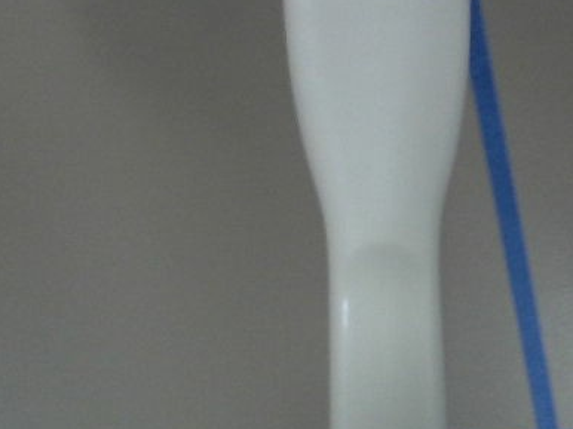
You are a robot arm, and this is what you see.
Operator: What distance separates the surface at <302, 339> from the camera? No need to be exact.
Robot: It's about 35 cm away.
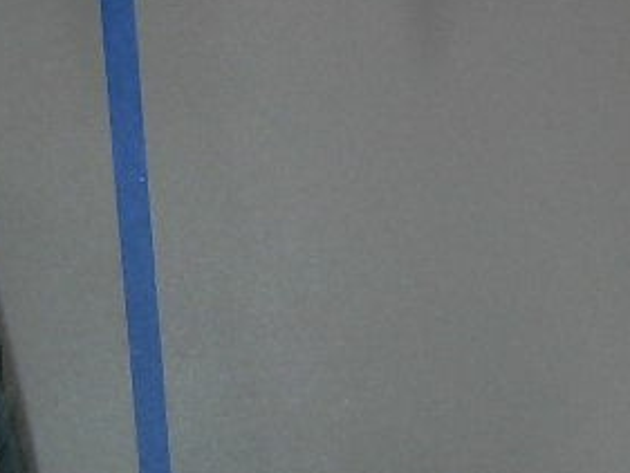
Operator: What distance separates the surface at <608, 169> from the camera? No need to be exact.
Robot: It's about 34 cm away.
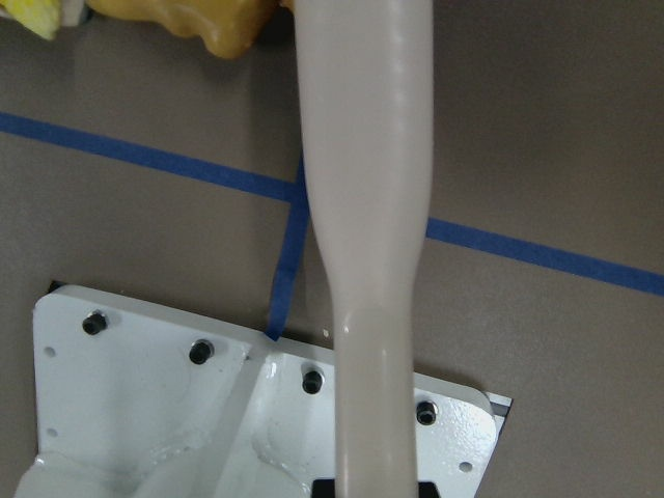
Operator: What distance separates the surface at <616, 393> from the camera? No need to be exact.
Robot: It's about 24 cm away.
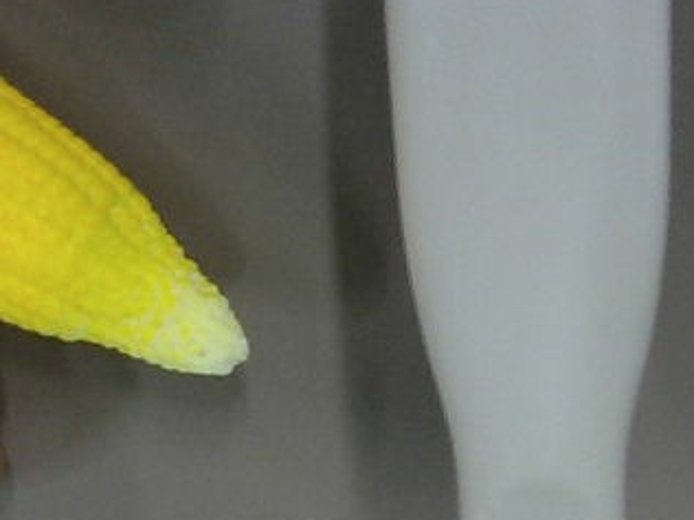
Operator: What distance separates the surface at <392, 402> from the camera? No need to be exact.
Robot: It's about 24 cm away.
